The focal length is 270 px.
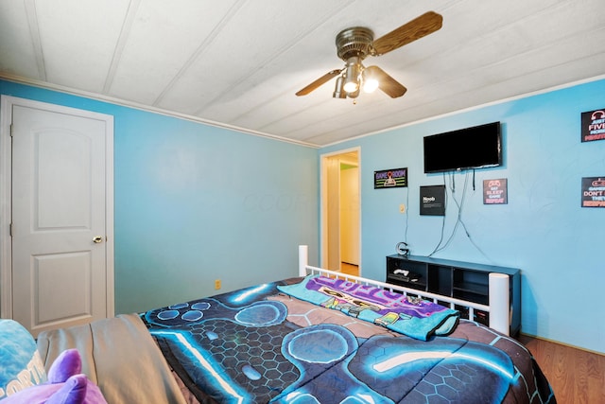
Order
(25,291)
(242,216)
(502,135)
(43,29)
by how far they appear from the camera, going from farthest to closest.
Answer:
(242,216)
(502,135)
(25,291)
(43,29)

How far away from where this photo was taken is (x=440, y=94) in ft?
8.13

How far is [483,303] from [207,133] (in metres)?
3.43

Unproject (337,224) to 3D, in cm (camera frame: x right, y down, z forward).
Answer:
(64, 41, 483)

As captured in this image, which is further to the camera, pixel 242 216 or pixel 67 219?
pixel 242 216

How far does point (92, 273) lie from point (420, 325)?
278cm

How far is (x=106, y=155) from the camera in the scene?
255 cm

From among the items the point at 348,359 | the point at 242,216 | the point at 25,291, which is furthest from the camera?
the point at 242,216

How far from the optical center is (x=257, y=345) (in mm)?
1238

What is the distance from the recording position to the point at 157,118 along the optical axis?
9.30 ft

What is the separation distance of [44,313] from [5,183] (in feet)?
3.68

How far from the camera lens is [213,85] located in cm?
228

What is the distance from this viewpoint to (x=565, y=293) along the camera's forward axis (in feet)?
7.68

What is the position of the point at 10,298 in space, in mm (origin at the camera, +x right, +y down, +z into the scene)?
(-2342, 774, 2158)

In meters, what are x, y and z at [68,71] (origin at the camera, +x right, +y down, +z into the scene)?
(-1.78, -0.99, 2.05)

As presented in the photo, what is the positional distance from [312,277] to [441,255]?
176cm

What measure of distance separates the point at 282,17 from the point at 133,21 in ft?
2.77

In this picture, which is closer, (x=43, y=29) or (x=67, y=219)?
(x=43, y=29)

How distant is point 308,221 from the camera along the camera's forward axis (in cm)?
431

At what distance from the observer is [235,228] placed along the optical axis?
11.3 ft

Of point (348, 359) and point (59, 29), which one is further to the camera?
point (59, 29)

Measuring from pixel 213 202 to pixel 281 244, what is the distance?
1197 millimetres

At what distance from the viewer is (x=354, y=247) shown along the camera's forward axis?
546 centimetres
